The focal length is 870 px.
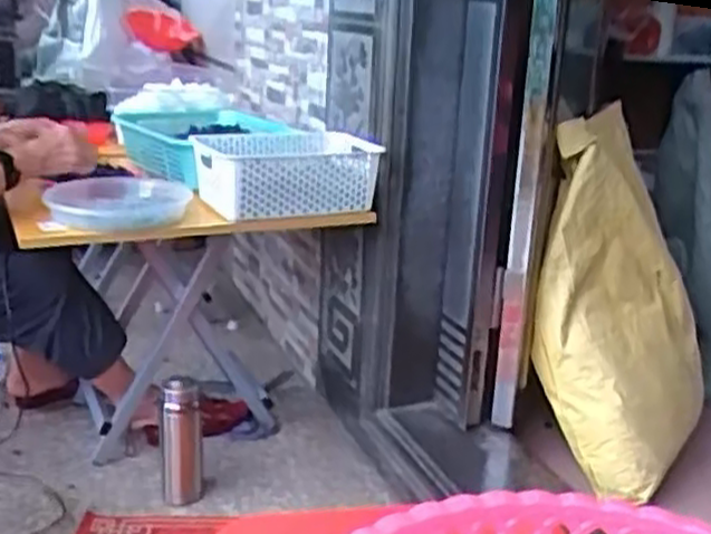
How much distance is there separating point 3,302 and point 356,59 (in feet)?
2.97

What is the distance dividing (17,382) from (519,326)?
101.5 centimetres

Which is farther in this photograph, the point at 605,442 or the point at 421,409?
the point at 421,409

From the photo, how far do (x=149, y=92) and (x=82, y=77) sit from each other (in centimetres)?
37.5

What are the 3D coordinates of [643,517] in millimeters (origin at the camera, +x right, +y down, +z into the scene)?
(162, 141, 488)

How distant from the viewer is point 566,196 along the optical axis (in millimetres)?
1631

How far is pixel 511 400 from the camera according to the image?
1743 millimetres

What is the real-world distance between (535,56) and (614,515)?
49.15 inches

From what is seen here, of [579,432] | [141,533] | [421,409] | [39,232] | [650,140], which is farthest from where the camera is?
[650,140]

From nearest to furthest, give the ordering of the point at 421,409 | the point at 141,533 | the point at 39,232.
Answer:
the point at 39,232 → the point at 141,533 → the point at 421,409

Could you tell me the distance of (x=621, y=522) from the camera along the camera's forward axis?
1.609 ft

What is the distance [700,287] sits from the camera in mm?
2094

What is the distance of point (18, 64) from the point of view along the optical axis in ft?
7.93

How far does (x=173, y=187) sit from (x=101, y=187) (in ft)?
0.40

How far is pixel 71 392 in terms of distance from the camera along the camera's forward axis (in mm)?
1726

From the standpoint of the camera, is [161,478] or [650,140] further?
[650,140]

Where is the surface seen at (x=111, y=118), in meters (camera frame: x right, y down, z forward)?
(-0.525, -0.318, 1.867)

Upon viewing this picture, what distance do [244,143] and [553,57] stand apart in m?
0.59

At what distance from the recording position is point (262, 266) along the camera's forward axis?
7.656 feet

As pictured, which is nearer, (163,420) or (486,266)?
(163,420)

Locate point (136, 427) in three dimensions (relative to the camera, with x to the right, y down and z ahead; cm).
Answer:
(-42.3, 31.0, 168.3)

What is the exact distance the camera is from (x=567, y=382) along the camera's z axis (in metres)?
1.59

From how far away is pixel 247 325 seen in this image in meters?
2.25
